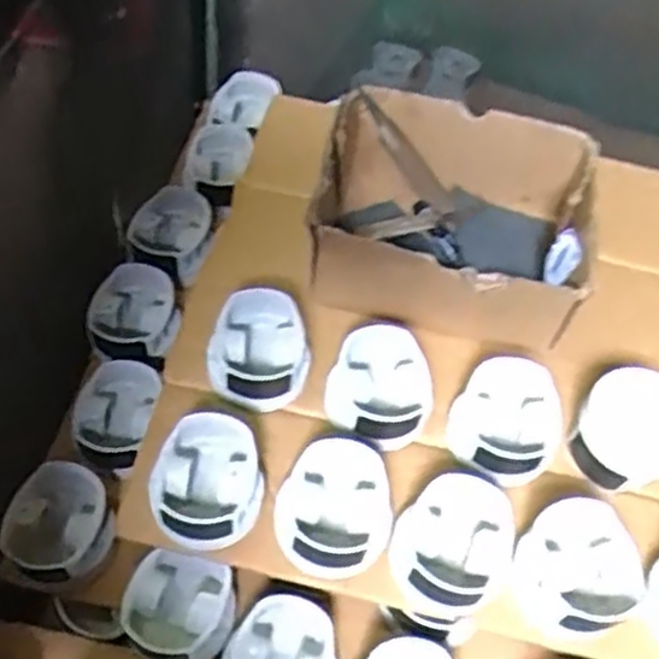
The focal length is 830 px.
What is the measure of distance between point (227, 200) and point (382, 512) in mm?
329

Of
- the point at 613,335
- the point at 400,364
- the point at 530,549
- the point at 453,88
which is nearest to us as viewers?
the point at 530,549

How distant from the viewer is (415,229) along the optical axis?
67.5 centimetres

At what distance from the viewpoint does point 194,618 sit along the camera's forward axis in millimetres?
539

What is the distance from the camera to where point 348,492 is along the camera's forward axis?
0.55 metres

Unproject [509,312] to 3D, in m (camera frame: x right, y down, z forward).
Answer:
(0.132, -0.012, 0.614)

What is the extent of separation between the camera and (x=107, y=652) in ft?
1.83

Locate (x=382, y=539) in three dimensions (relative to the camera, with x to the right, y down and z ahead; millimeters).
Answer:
(35, 139, 549)

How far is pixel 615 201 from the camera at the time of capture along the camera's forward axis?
763mm

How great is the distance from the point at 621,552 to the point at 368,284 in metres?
0.26

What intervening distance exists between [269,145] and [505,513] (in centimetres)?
40.7

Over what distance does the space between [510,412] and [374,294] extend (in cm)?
13.5

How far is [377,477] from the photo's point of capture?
54.6 cm

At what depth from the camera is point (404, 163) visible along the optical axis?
2.302ft

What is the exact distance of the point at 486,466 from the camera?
572 millimetres

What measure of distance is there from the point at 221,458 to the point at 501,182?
1.134ft

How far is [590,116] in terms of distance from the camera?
4.280 ft

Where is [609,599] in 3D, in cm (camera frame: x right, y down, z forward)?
(17.8, 17.2, 53.3)

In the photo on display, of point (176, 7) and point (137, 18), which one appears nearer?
point (137, 18)

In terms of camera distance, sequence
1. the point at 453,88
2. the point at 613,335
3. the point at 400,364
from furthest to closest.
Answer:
the point at 453,88 > the point at 613,335 > the point at 400,364

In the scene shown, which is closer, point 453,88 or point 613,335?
point 613,335

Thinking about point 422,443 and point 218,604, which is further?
point 422,443

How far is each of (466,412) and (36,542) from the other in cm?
31.6
